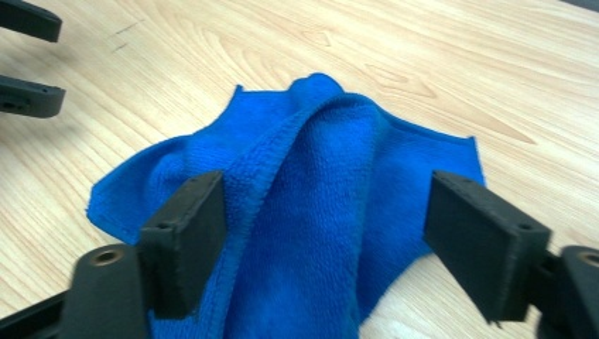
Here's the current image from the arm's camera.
more distant: the surface at (x=75, y=100) or the surface at (x=27, y=263)	the surface at (x=75, y=100)
depth offset the surface at (x=82, y=69) relative to the surface at (x=211, y=238)	17 centimeters
camera depth of the surface at (x=332, y=201)	13 centimeters
camera-to-surface at (x=520, y=278) distance	7 centimeters
